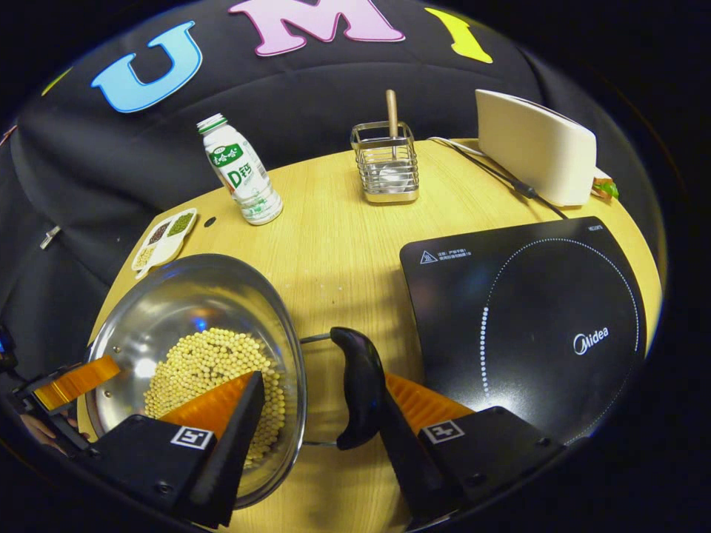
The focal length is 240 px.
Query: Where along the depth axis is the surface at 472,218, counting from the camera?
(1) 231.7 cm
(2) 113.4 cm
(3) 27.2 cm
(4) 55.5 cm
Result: 3
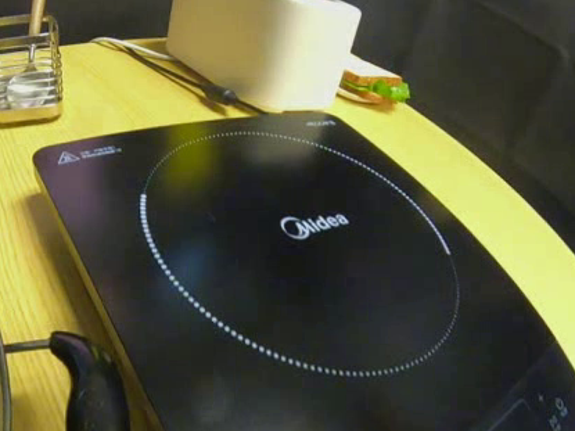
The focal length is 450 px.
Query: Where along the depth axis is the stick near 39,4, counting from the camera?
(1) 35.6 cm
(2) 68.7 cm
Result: 1
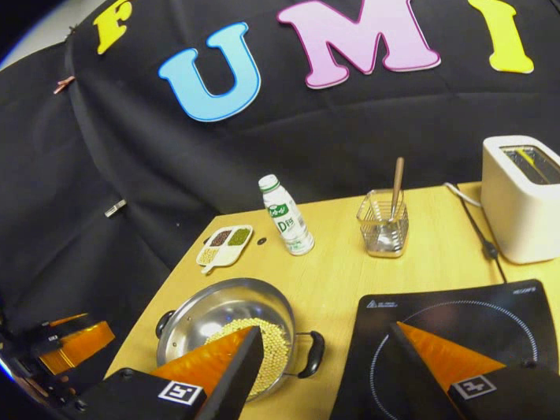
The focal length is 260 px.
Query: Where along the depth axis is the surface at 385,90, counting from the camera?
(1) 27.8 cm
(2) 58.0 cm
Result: 2
